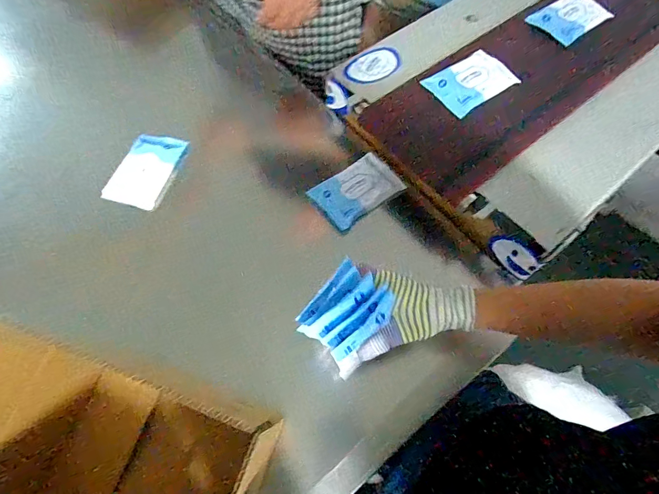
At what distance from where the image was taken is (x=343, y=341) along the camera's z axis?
0.38 metres

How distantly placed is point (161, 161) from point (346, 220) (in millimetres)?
331

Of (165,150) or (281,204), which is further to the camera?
(281,204)

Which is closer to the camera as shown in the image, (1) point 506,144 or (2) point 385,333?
(2) point 385,333

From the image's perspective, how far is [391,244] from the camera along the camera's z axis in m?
0.68

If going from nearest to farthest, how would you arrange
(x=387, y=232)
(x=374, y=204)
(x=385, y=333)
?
(x=385, y=333) < (x=374, y=204) < (x=387, y=232)

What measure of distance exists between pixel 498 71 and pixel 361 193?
1.009ft

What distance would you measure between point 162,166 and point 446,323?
0.51m

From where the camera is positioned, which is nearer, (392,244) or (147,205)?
(147,205)

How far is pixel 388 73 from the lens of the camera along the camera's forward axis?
2.126 feet

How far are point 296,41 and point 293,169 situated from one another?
0.30 m

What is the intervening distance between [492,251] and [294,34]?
1.800 feet

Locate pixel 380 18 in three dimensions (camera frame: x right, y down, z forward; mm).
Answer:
(191, -852, 1430)

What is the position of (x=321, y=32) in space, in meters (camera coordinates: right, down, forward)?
(-0.016, -0.415, 0.741)

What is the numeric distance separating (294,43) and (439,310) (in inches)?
24.22

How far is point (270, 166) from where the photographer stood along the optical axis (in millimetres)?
1024

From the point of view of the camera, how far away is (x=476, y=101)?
23.23 inches

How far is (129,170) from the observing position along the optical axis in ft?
2.07

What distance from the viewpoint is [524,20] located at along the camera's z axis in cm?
73.5

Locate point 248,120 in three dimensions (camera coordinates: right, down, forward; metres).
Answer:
(-0.211, -0.331, 1.004)

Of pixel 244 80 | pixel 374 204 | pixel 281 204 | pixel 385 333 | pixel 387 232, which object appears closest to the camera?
pixel 385 333

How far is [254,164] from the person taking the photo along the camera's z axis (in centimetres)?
108.0

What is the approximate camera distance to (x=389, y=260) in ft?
2.22
